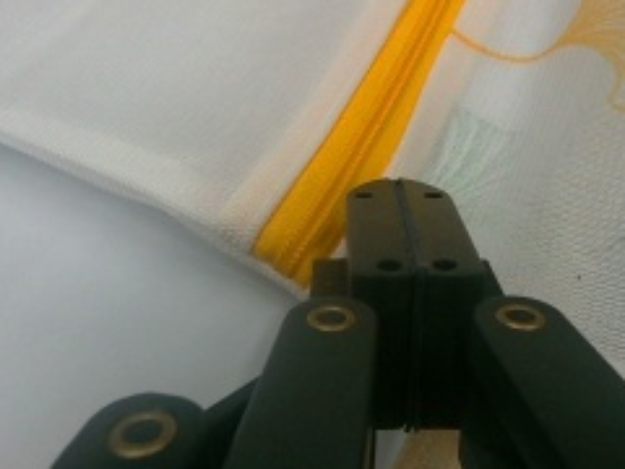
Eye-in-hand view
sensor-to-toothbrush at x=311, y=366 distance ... Not found
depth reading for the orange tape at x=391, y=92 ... 12 cm
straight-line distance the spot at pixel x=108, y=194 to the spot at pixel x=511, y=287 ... 8 cm
